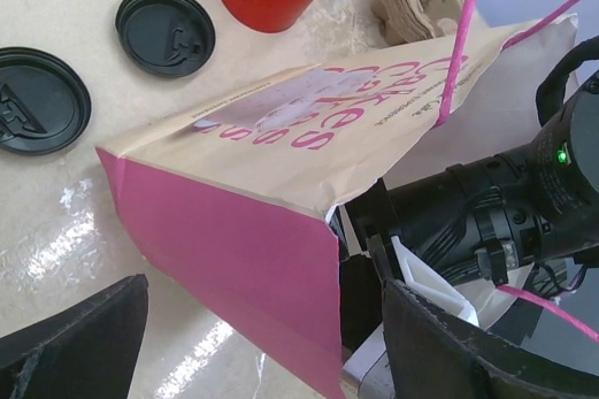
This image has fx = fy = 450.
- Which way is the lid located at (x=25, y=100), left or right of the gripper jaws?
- Left
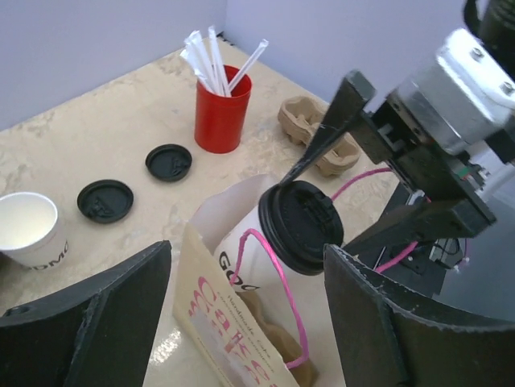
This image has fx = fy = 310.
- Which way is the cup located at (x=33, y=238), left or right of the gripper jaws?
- Left
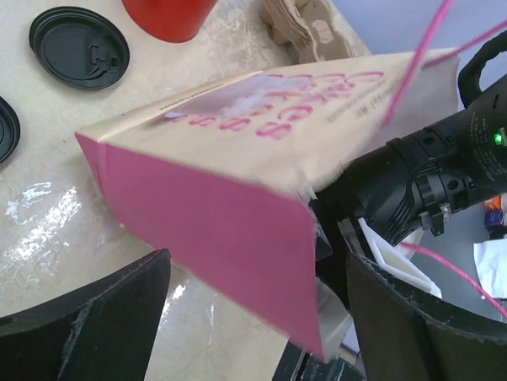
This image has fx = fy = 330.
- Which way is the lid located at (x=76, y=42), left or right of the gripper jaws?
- Left
